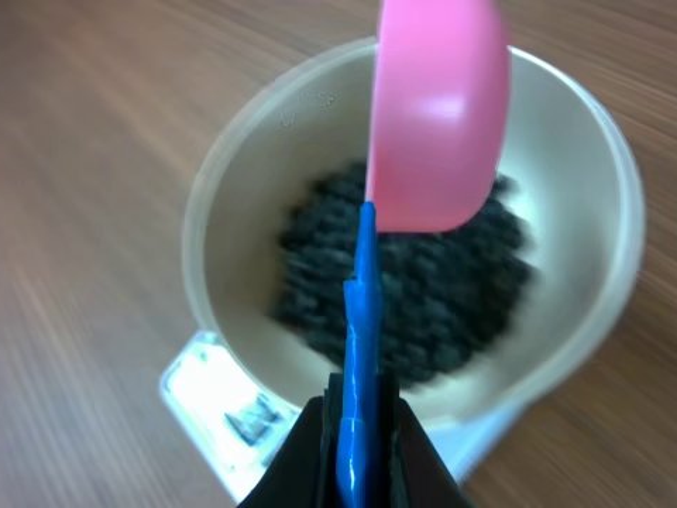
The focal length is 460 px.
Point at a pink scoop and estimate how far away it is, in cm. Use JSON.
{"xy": [442, 68], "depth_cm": 10.4}
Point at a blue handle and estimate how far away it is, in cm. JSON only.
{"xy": [357, 439], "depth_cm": 7.1}
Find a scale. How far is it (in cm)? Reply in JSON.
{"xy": [234, 421], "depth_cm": 24.3}
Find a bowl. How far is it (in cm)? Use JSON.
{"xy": [295, 136], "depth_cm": 22.5}
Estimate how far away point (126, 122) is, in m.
0.396
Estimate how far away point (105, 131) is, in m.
0.398
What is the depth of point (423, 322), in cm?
20.0
